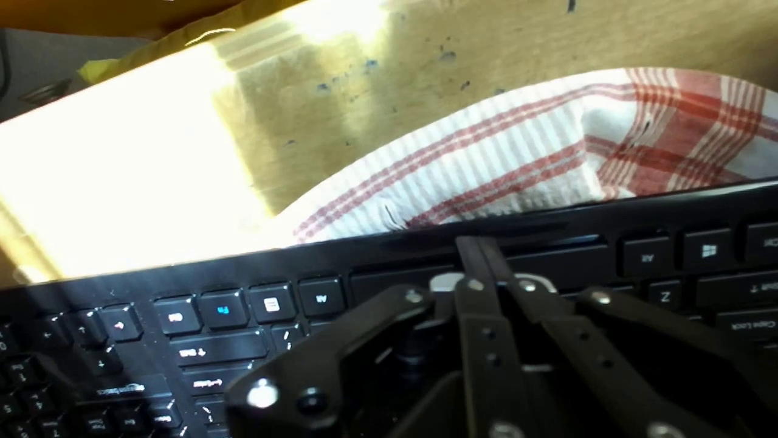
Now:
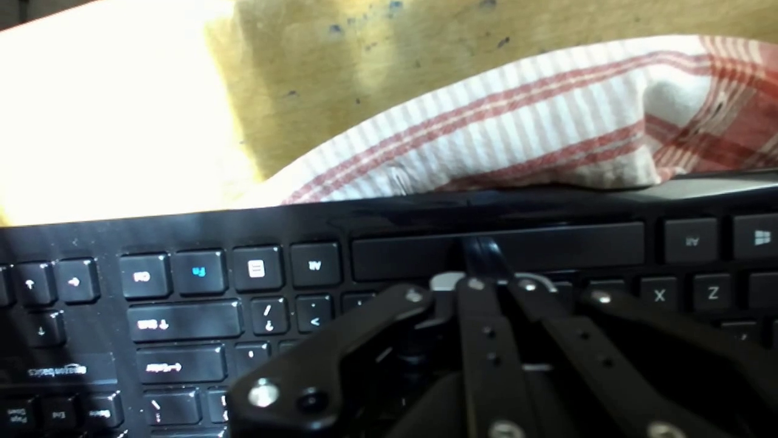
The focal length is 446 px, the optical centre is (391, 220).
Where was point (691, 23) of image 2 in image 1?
[620, 56]
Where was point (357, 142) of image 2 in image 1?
[351, 178]
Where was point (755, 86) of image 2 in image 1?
[675, 106]
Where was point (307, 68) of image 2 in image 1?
[302, 121]
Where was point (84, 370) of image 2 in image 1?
[142, 387]
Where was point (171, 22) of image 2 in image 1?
[183, 94]
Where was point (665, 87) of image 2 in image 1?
[600, 112]
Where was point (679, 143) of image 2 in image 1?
[619, 155]
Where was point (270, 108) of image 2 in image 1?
[273, 156]
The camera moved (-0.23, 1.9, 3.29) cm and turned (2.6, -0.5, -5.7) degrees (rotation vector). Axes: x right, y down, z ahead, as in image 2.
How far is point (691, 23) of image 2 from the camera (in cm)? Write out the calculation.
In image 1: (620, 56)
Lens distortion: small
With the camera's turn undone = (620, 56) rotated by (-2.6, 0.5, 5.7) degrees = (636, 101)
Disparity in y = 101 - 23 = 78 px
Pixels from centre = 101 - 220 = -119 px
Depth = (focal length * move down - pixels from centre * move ahead) / disparity = (446 * 1.9 - (-119) * 3.29) / 78 = (847.4 - (-391.51)) / 78 = 1238.91 / 78 = 15.9 cm
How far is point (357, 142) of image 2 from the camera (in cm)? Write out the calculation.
In image 1: (351, 178)
Lens distortion: small
With the camera's turn undone = (351, 178) rotated by (-2.6, 0.5, 5.7) degrees = (358, 195)
Disparity in y = 195 - 142 = 53 px
Pixels from centre = 195 - 220 = -25 px
Depth = (focal length * move down - pixels from centre * move ahead) / disparity = (446 * 1.9 - (-25) * 3.29) / 53 = (847.4 - (-82.25)) / 53 = 929.65 / 53 = 17.5 cm
